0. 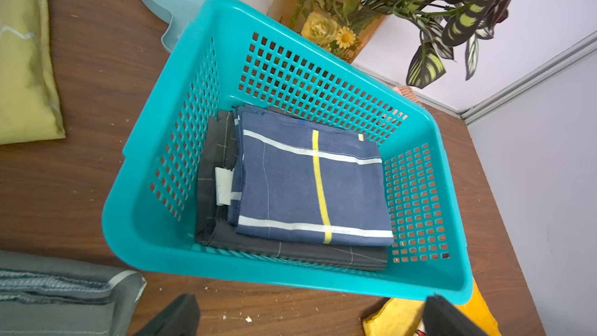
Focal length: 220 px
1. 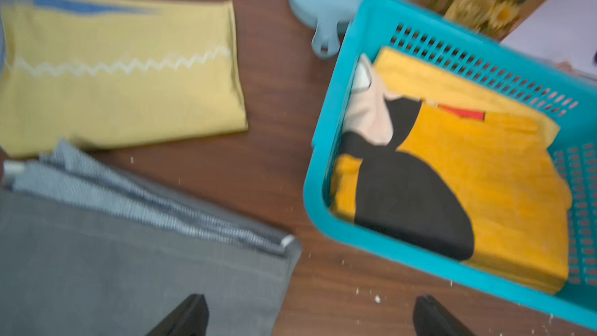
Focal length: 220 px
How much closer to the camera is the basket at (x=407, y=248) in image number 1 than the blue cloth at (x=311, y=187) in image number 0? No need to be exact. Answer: 120 millimetres
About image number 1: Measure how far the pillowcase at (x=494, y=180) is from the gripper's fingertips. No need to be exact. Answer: 293 millimetres
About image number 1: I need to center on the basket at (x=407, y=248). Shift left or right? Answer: Right
